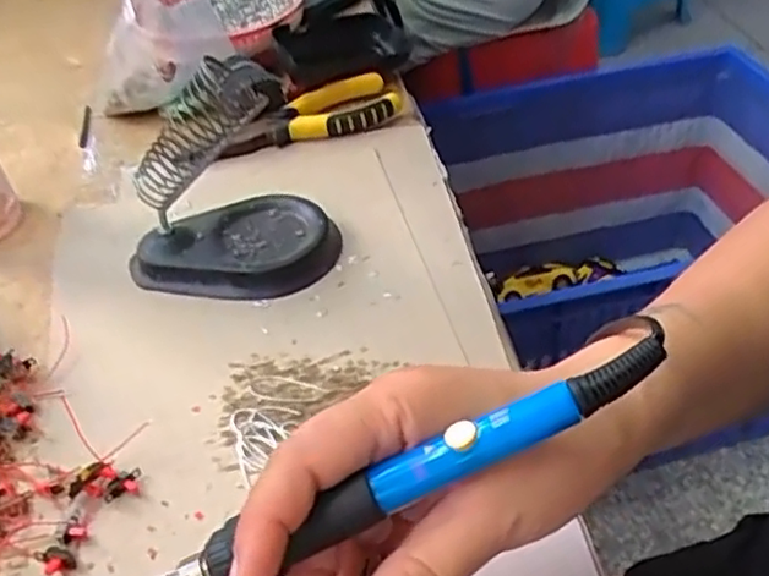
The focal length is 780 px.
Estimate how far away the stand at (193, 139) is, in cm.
41.2
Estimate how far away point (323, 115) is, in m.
0.532
